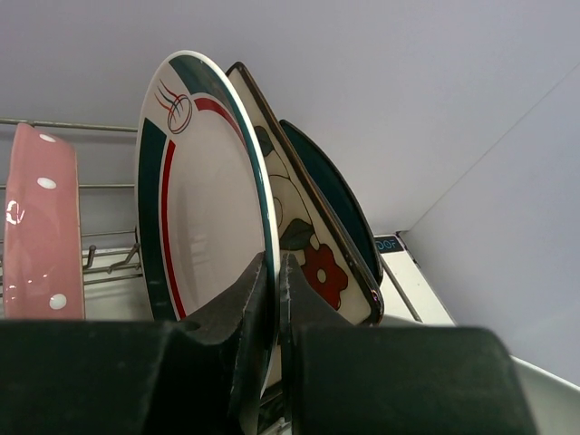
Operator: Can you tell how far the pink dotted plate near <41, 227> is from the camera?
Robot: About 14.4 cm
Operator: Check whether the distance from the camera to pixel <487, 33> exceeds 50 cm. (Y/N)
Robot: N
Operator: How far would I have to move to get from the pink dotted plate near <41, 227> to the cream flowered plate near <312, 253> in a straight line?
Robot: About 12.8 cm
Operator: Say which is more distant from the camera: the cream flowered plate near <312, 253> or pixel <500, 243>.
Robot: Pixel <500, 243>
